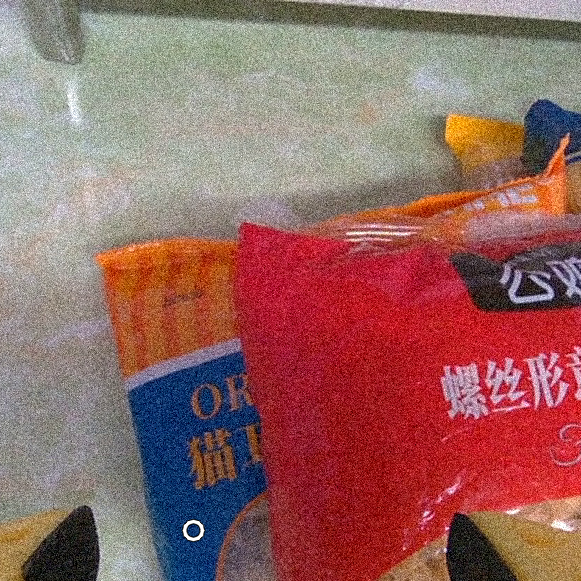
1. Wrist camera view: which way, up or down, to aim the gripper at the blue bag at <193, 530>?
Down
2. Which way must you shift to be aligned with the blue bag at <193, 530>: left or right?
Left
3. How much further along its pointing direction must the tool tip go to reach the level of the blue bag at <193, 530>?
~1.7 inches
